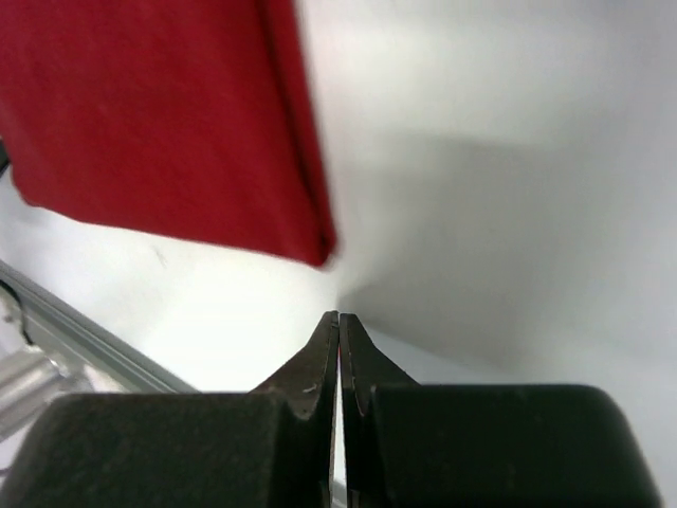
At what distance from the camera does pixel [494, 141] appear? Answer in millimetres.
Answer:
95 millimetres
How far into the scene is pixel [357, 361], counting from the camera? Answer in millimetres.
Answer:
94 millimetres
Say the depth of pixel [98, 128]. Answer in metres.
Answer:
0.19 metres
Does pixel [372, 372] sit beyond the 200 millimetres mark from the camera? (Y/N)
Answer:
N
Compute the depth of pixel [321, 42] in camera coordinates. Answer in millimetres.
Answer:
107 millimetres
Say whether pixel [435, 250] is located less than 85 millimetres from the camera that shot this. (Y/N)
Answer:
N
